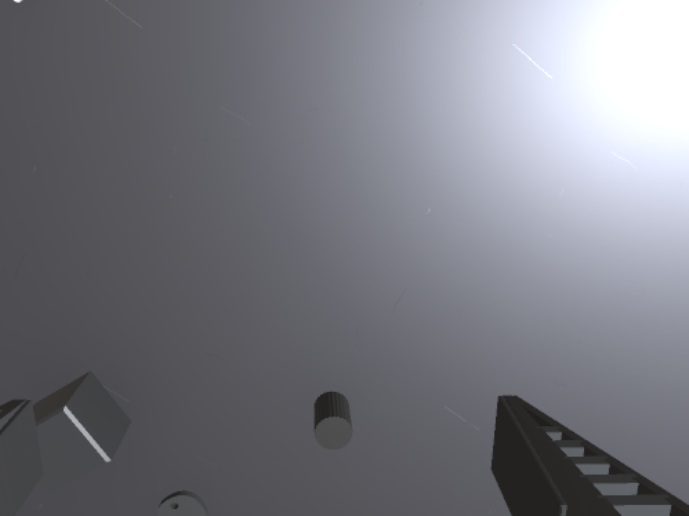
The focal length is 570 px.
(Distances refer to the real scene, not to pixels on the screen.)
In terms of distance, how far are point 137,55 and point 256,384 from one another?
0.154m

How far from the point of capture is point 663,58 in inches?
9.36

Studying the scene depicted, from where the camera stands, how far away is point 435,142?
242 millimetres

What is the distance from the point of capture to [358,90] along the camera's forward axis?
0.765ft

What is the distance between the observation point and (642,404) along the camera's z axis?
28.8 centimetres

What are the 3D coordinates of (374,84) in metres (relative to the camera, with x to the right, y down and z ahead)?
(0.012, -0.072, 0.233)

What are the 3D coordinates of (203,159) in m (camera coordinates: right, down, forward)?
(-0.060, -0.042, 0.237)

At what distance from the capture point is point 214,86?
229 millimetres

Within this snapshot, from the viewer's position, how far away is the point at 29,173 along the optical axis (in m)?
0.234

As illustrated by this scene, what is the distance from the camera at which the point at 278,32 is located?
0.735 feet

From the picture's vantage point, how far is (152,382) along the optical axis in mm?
267

